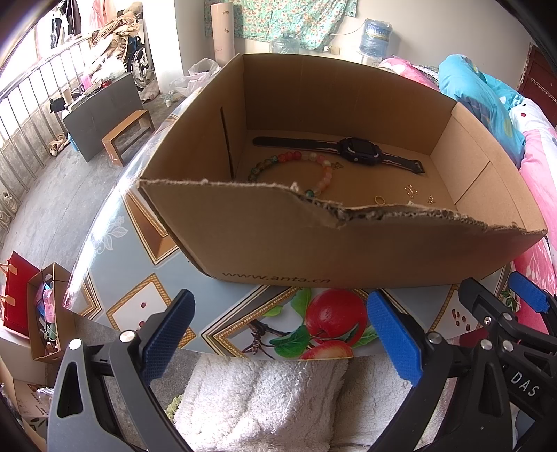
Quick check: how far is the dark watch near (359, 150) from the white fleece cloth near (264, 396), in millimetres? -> 276
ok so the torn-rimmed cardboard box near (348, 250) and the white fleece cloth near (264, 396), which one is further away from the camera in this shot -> white fleece cloth
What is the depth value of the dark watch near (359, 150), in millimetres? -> 235
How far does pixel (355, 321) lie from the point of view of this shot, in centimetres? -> 15.4
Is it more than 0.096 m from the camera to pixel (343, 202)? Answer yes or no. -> yes
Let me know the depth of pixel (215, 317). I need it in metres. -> 0.152
